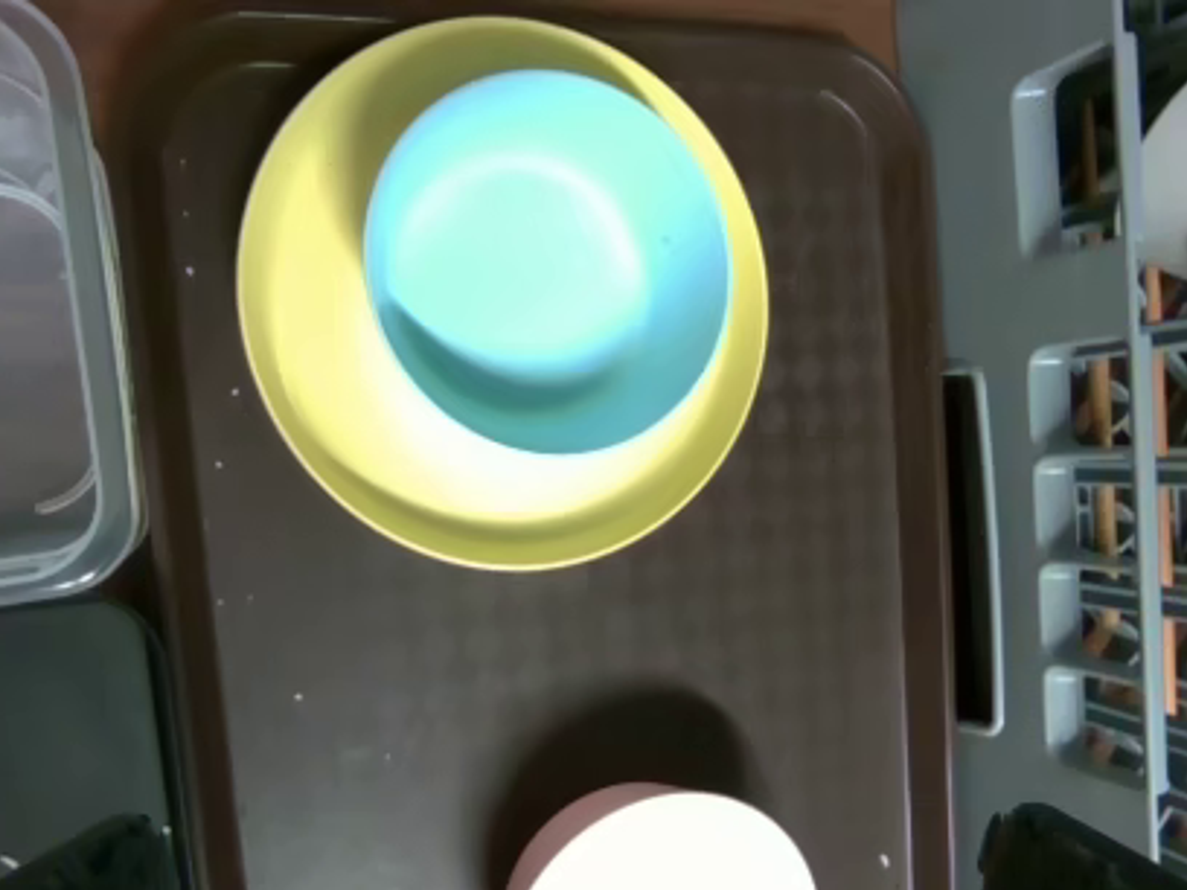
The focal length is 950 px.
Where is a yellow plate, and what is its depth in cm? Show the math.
Position in the image: (484, 504)
Endpoints: (240, 293), (766, 293)
Size in the image = 766 − 240 = 526 px
Actual size ≈ 18.7 cm
Distance from the camera = focal length × actual size / size in the image = 950 × 18.7 / 526 = 33.8 cm
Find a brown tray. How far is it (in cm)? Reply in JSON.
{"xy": [420, 696], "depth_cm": 34.0}
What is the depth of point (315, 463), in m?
0.309
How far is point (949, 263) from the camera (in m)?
0.377
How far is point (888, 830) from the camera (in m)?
0.406
